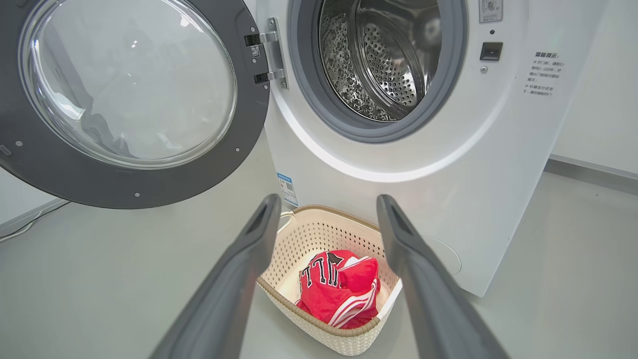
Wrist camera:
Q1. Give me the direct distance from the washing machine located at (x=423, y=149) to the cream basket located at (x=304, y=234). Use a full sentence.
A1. The straight-line distance between the washing machine located at (x=423, y=149) and the cream basket located at (x=304, y=234) is 34.5 centimetres.

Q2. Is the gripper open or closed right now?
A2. The gripper is open.

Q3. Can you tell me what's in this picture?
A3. A front-loading washing machine stands with its round door swung wide, and a gripper reaches toward a cream basket holding a red garment on the floor.

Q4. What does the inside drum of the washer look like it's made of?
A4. It looks like shiny, perforated metal.

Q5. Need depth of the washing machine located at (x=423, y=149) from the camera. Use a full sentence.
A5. The range from the camera to the washing machine located at (x=423, y=149) is 42.9 centimetres.

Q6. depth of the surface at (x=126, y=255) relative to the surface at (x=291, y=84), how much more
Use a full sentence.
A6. Taking the surface at (x=291, y=84) as the reference, the surface at (x=126, y=255) is farther away by 21.1 centimetres.

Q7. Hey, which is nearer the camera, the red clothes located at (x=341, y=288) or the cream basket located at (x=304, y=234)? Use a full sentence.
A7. Depth-wise, of the red clothes located at (x=341, y=288) and the cream basket located at (x=304, y=234), the nearer is the red clothes.

